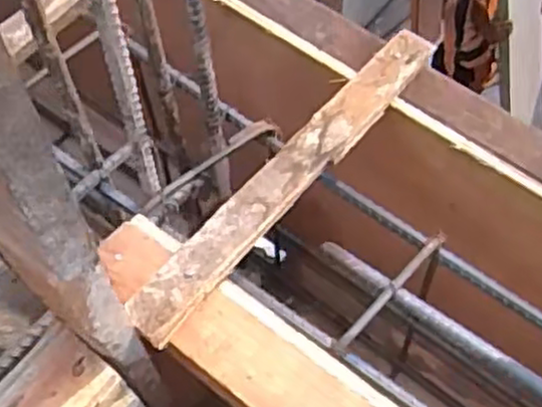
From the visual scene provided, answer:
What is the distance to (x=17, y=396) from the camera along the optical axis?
1.590 feet

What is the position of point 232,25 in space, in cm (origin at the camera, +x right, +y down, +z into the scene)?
(-3.5, -16.2, 68.1)

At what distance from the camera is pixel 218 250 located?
511 mm

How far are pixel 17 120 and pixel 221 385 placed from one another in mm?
266

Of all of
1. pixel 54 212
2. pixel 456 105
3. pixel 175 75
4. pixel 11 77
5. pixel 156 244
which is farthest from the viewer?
pixel 175 75

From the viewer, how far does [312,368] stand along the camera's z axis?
49.0 centimetres

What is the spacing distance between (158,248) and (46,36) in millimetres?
160

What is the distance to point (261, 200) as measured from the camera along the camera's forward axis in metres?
0.533

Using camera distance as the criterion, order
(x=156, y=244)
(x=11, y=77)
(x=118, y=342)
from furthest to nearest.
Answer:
(x=156, y=244)
(x=118, y=342)
(x=11, y=77)

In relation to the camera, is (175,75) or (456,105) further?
(175,75)

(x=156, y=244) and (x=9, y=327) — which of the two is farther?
(x=9, y=327)

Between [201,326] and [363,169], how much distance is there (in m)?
0.243

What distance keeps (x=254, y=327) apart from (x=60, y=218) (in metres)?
0.205

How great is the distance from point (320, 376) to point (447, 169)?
226mm

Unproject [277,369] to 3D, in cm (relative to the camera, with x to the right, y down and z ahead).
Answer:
(0.4, 11.0, 48.6)

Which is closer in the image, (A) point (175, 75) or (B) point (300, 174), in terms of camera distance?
(B) point (300, 174)

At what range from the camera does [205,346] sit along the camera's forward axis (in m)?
0.492

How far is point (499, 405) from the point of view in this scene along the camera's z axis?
2.757ft

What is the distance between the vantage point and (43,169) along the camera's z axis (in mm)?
303

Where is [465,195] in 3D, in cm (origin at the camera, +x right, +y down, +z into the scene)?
(16.7, -0.7, 62.3)

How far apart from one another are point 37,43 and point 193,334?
21.7 centimetres

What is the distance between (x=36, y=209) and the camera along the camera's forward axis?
31.2 cm

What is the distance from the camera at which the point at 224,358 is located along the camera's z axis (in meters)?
0.488
